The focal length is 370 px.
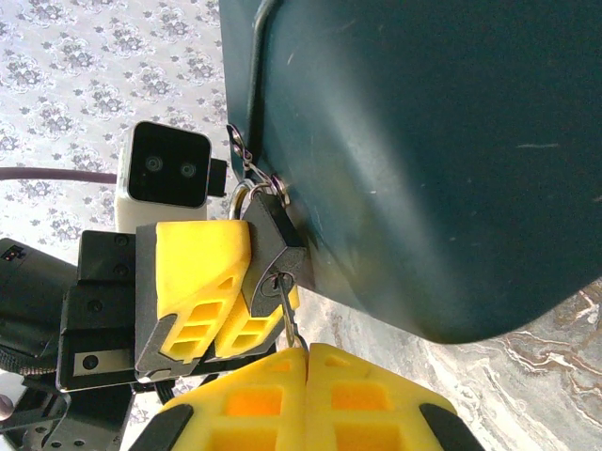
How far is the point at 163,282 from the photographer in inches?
4.76

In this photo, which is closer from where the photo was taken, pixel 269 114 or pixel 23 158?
pixel 269 114

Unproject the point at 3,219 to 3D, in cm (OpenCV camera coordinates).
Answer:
(-49.0, -1.1, 59.6)

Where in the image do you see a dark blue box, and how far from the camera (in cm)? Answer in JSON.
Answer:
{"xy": [423, 141], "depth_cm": 5.2}

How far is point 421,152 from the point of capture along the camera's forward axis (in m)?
0.052

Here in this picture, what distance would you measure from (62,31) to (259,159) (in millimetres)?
696

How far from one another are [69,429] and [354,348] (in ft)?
0.682

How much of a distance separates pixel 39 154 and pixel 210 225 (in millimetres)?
645

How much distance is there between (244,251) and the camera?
0.391 ft

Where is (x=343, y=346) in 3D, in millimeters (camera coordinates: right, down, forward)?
(37, 108, 329)

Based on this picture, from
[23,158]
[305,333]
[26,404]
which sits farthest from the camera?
[23,158]

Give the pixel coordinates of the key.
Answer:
(290, 315)

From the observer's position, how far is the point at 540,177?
49 mm

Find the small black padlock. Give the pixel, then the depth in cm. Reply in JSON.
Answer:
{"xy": [270, 246], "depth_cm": 11.2}

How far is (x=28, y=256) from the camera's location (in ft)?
0.694

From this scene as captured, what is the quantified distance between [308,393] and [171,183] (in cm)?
15.6

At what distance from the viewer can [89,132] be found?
2.063ft

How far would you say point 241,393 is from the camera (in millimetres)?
72

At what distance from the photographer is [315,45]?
0.057m

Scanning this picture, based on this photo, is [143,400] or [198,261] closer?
[198,261]
